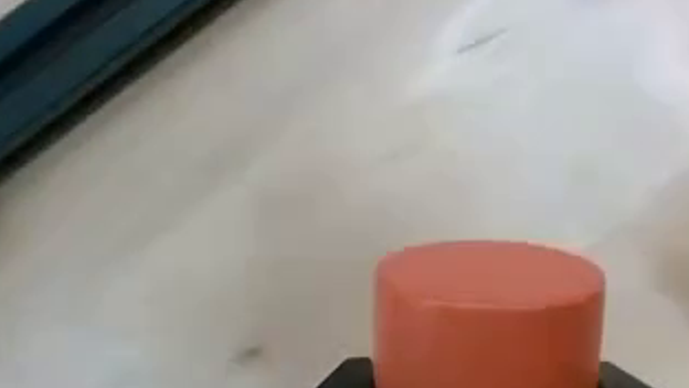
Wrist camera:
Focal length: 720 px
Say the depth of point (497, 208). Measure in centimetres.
About 17.7 cm from the camera.
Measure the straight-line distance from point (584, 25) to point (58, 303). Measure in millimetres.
145 mm
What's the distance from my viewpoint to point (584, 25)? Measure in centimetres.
Roughly 17.9 cm.
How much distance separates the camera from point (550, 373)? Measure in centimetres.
Maybe 7.9 cm.
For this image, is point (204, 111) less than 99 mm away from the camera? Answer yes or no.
no
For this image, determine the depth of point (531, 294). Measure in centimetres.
Roughly 8.2 cm.
